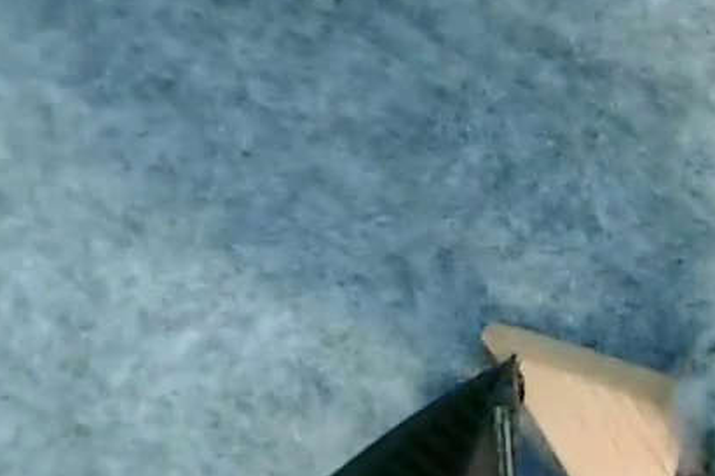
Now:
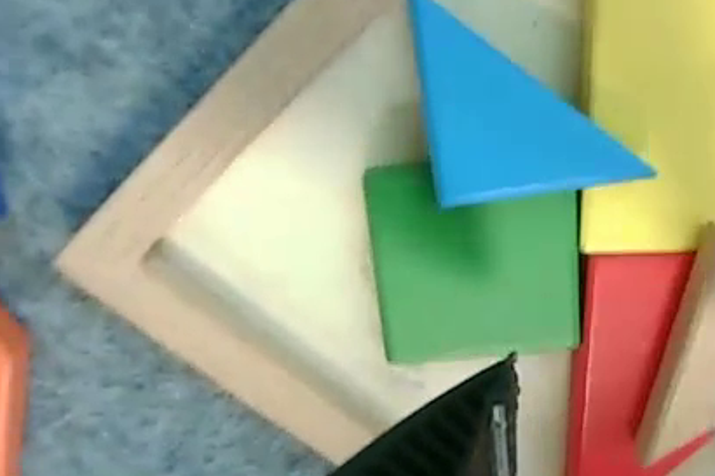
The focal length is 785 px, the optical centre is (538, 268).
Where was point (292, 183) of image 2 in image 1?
out of view
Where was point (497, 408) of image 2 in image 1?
on the gripper
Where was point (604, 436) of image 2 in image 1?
out of view
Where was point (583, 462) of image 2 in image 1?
out of view
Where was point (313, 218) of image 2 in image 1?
out of view
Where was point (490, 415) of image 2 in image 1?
on the gripper
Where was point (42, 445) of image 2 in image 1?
out of view
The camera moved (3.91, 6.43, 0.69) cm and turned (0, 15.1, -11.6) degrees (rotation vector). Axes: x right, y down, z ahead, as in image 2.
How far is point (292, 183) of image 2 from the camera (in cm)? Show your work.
In image 1: out of view, so can't triangulate
Estimated depth ≈ 13.2 cm
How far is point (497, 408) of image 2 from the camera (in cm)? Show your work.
In image 1: it moves with the camera, so can't triangulate
Estimated depth ≈ 12.0 cm
